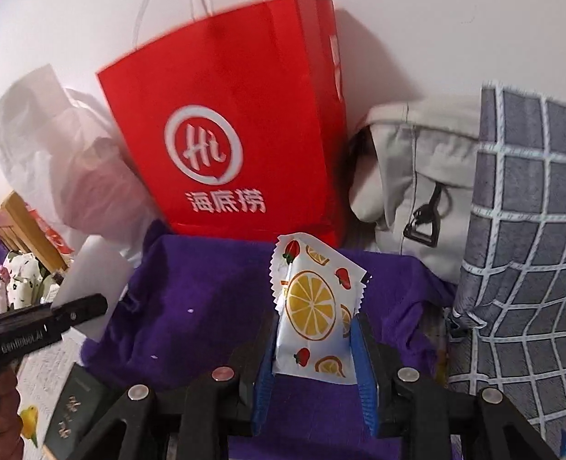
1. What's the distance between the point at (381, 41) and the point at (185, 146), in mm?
229 millimetres
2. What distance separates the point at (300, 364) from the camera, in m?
0.10 metres
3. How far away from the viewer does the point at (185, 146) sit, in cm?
26 centimetres
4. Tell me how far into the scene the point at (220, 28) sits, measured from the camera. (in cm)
17 centimetres
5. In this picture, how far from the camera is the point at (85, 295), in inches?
7 inches
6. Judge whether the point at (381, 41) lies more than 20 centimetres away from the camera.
Yes
